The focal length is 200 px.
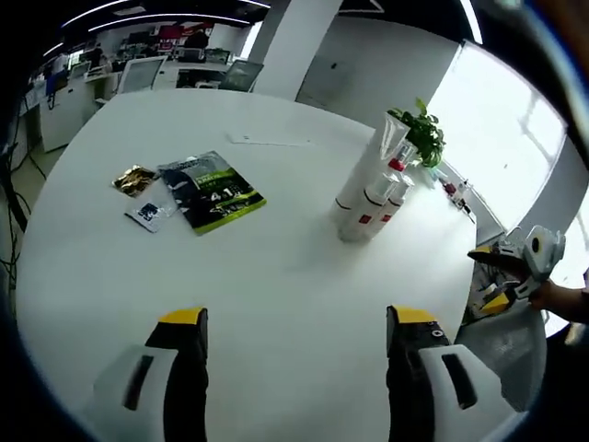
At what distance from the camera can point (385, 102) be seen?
213.9cm

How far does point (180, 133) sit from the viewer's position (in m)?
0.34

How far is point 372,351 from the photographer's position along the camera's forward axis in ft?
0.58

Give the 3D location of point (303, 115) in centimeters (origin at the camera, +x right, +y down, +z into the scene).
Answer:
(2.1, -45.6, 76.1)

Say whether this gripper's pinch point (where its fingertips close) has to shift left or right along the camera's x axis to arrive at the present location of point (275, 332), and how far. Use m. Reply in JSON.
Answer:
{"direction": "left", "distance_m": 0.019}

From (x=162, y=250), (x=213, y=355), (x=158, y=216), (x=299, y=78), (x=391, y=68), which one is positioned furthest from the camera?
(x=299, y=78)

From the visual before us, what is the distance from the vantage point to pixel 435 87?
1532 millimetres

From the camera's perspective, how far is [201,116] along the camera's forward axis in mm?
432

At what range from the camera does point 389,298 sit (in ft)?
0.79

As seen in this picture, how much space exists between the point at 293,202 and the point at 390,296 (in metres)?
0.21

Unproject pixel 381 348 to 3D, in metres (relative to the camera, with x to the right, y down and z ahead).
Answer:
(0.100, 0.154, 0.182)

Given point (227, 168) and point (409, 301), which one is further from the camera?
point (227, 168)

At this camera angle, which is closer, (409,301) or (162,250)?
(162,250)

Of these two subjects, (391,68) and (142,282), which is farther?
(391,68)

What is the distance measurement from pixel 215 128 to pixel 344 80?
302.0 cm

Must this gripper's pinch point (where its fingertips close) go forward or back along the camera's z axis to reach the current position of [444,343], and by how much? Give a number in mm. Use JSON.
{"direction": "back", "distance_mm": 70}

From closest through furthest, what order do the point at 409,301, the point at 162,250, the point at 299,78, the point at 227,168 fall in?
the point at 162,250 → the point at 409,301 → the point at 227,168 → the point at 299,78

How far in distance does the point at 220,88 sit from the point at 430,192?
7.056 ft

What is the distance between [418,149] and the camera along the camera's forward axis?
0.78 meters

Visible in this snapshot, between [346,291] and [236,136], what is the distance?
1.284 ft

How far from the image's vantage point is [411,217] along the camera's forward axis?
45.8 centimetres

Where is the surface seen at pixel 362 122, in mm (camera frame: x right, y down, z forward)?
(937, -1434, 2501)

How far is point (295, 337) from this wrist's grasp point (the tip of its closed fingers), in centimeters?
7.7

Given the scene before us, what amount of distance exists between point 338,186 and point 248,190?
0.20 meters

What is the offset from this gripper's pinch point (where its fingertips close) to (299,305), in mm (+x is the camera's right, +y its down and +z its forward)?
(4, 40, 69)

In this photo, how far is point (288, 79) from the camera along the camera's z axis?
2.33 meters

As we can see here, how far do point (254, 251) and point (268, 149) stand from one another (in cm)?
27.3
